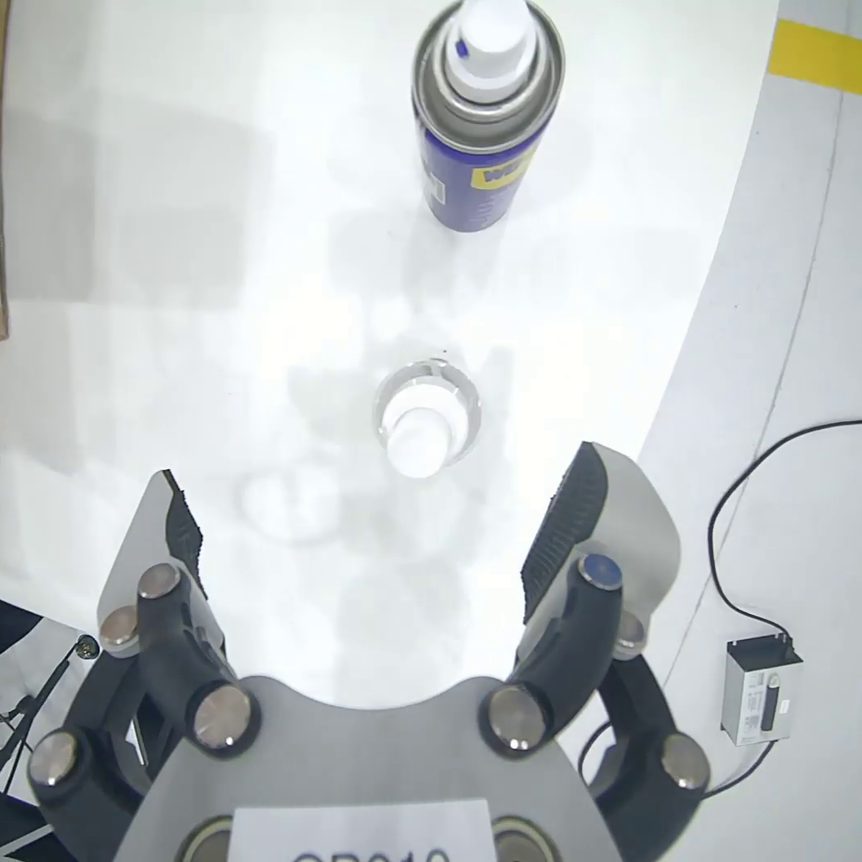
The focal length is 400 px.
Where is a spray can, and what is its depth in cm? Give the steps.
Location: (486, 122)
Edges: (415, 116), (552, 116)
Span in the image = 552 - 415 = 137 px
Actual span: about 3.8 cm
Distance = focal length * actual span / span in the image = 400 * 3.8 / 137 = 11.1 cm
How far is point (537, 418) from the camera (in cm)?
21.2
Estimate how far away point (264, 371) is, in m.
0.232
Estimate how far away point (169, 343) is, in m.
0.238
